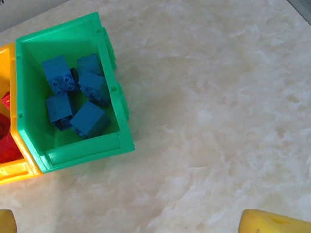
Prompt: Based on this wrist cam shot, is the green bin at <86, 152> left of where the TCP is now? (Y/N)
Response: Y.

Prompt: If we only count the gripper's forward direction, how far is the green bin at <86, 152> from the fingertips?
Response: 169 mm.

